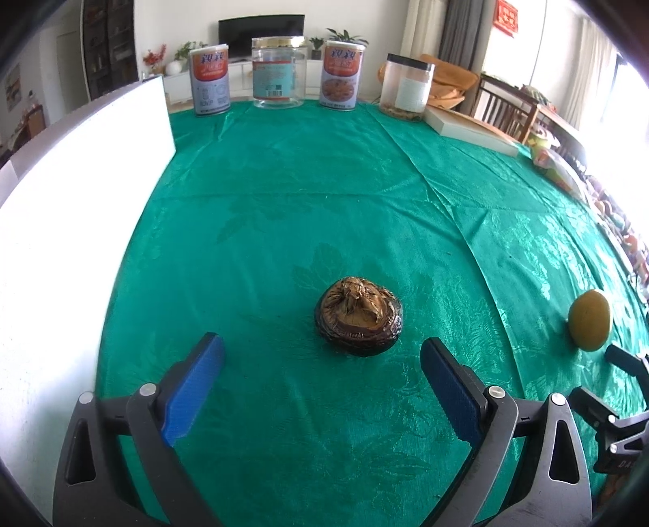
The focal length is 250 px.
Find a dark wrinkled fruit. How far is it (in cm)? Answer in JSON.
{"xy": [359, 315], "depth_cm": 10.3}
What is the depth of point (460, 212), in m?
0.200
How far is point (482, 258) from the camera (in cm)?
16.6
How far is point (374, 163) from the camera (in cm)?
23.6
